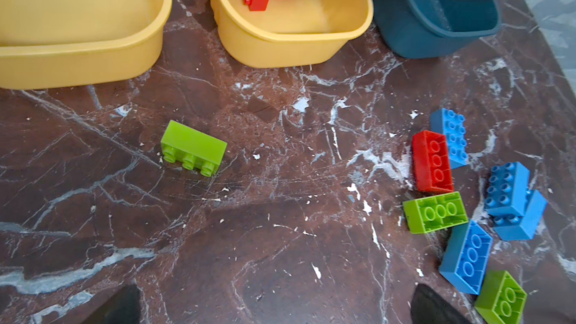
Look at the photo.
<question>For 'the gripper does not have the green lego at (191, 147) on its ___ side' to be inaccurate in the camera view, which word goes in the blank, left or right?</question>
<answer>left</answer>
<question>Is the x-value of the red lego at (429, 144) larger than that of the green lego at (191, 147) in the image?</question>
<answer>yes</answer>
<question>Suppose the gripper grabbed at its current spot and missed the green brick at (437, 212); from the camera's view, was the miss to the left or right of the green brick at (437, 212)?</question>
<answer>left</answer>
<question>If a sonar at the camera pinged, whose echo would come back last, the green lego at (191, 147) or the red lego at (429, 144)?</question>
<answer>the red lego</answer>
<question>If a printer prints this photo starting from its bottom edge, which of the red lego at (429, 144) or the green brick at (437, 212) gets printed first?</question>
<answer>the green brick</answer>
<question>A scan reads the image's pixels row by row starting from the top. Which does it reach first, the green brick at (437, 212) or the green lego at (191, 147)?</question>
<answer>the green lego</answer>
